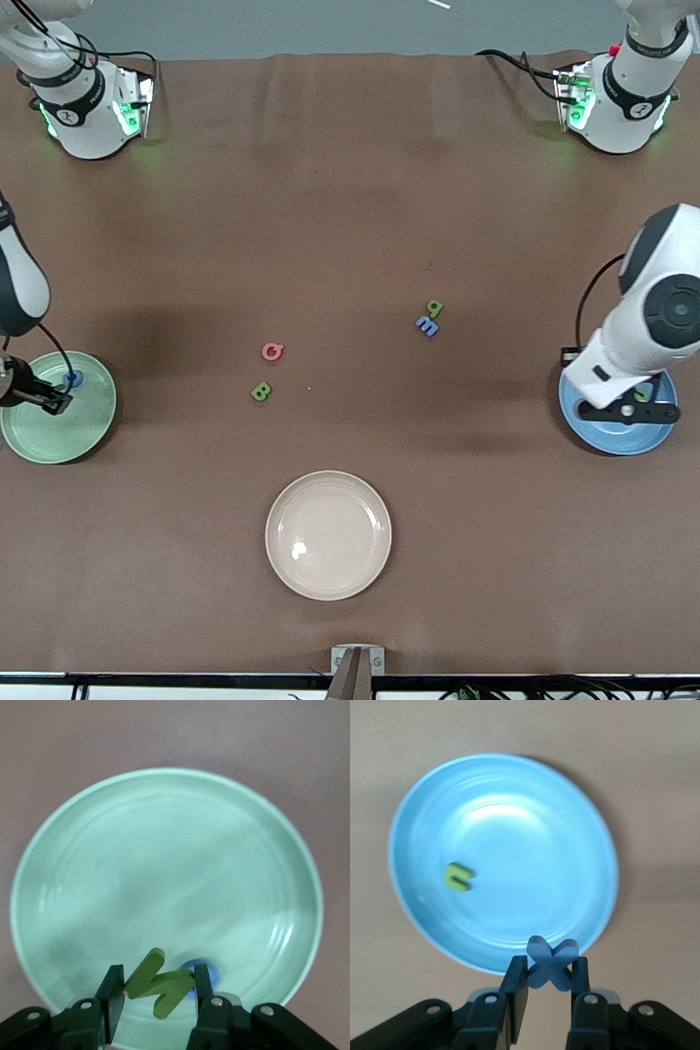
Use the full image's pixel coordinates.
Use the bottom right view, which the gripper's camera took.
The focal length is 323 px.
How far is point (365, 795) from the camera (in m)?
0.296
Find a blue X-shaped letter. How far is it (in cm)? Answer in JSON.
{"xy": [550, 963], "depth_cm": 14.7}
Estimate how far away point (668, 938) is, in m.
0.300
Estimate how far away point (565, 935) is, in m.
0.300
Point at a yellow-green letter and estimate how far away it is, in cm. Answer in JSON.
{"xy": [457, 878], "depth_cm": 30.0}
